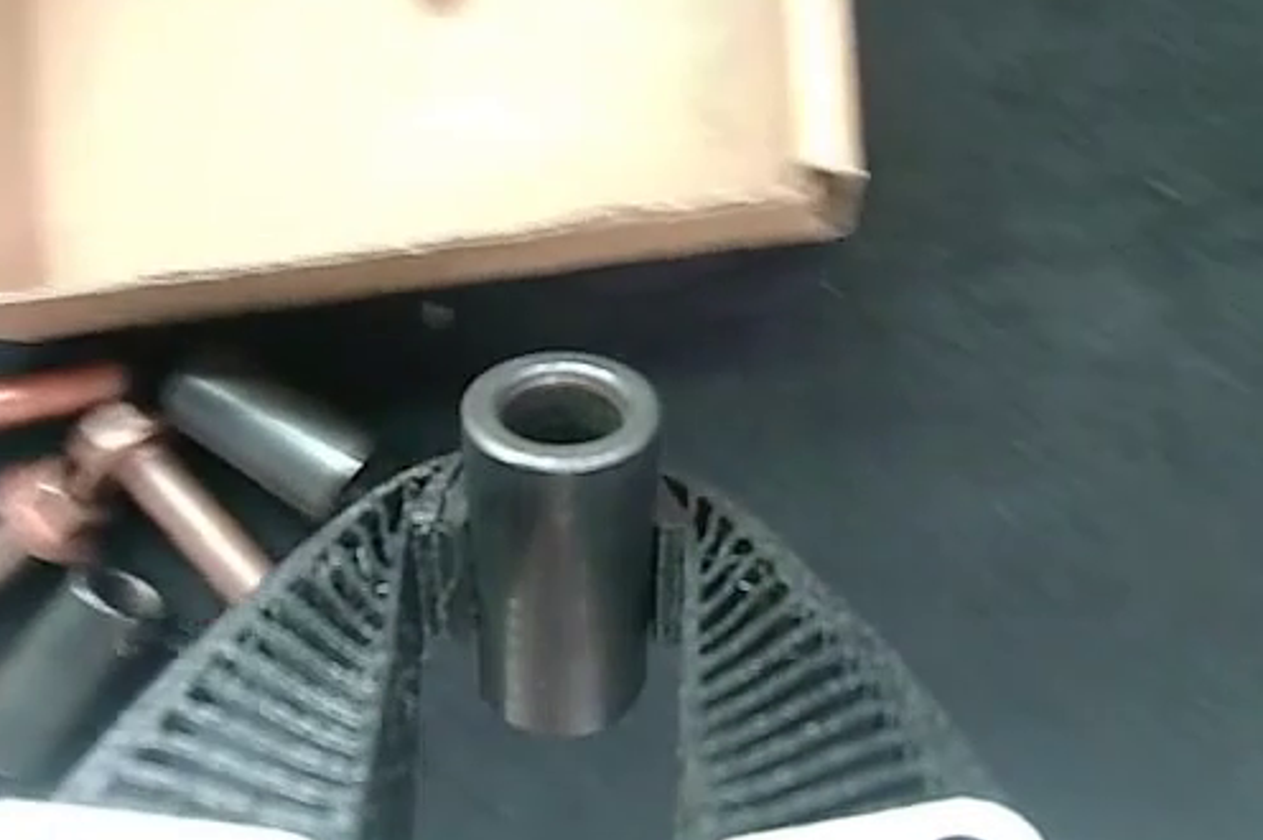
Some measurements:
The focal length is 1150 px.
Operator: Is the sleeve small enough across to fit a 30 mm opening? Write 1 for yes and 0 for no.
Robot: 1
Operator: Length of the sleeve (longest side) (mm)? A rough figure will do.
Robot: 42 mm
